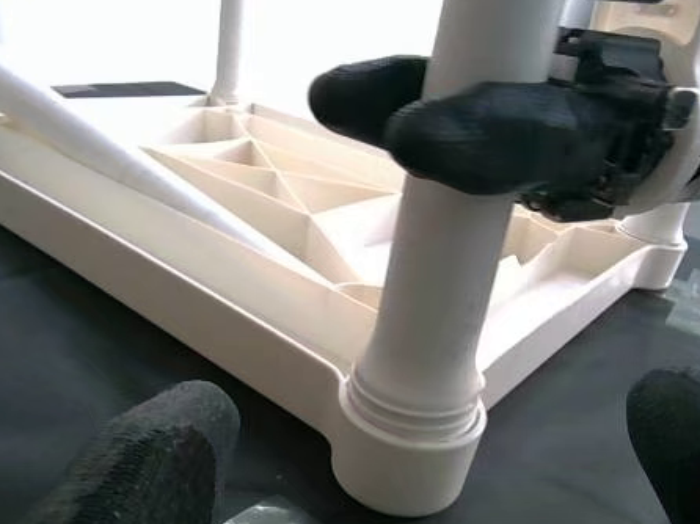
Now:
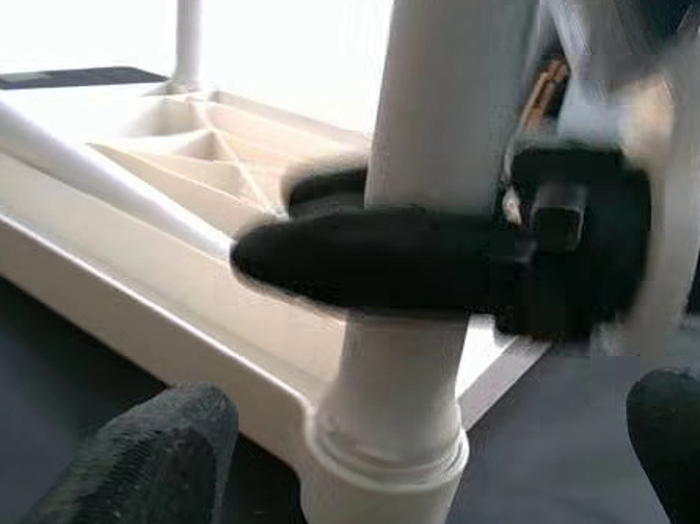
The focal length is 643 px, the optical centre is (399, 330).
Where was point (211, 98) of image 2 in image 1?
[248, 110]
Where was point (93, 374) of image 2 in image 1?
[137, 348]
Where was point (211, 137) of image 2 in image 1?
[249, 145]
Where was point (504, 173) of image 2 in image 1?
moved
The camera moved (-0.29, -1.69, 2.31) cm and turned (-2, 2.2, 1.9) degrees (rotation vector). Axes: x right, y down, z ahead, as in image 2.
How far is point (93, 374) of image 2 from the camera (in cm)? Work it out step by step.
Match in image 1: (137, 348)
Lens distortion: small
With the camera's turn undone = (137, 348) rotated by (2, -2.2, -1.9) degrees = (108, 335)
Shift in y = 335 - 374 = -39 px
Pixels from centre = 335 - 330 = 5 px
Depth = (focal length × move down - pixels from centre × move ahead) / shift = (643 × (-1.69) - 5 × 2.31) / (-39) = (-1086.67 - 11.55) / (-39) = -1098.22 / (-39) = 28.2 cm
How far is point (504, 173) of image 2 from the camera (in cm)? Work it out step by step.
Match in image 1: it moved, so can't triangulate
Estimated depth ≈ 18.5 cm
